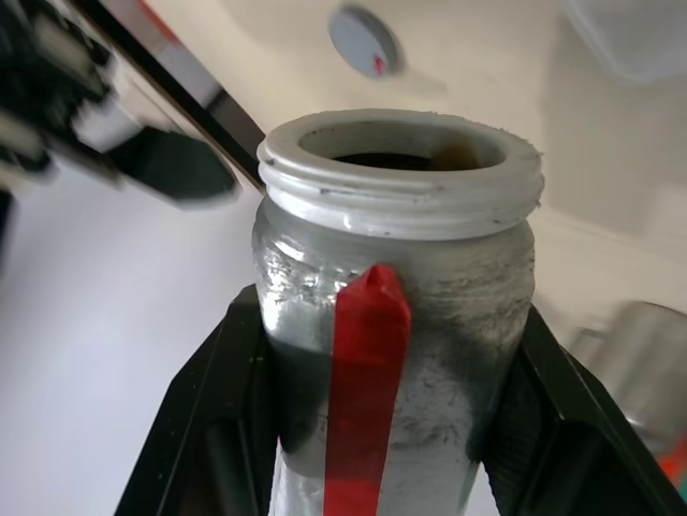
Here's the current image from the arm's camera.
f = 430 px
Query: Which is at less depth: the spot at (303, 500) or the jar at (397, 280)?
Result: the jar at (397, 280)
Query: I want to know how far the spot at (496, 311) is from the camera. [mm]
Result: 61 millimeters
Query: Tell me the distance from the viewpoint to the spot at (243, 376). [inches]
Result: 2.5 inches
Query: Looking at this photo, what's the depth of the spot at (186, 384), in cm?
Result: 6.3 centimeters
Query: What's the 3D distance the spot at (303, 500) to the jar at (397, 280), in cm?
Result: 4.9 centimeters
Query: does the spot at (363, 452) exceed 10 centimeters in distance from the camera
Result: no
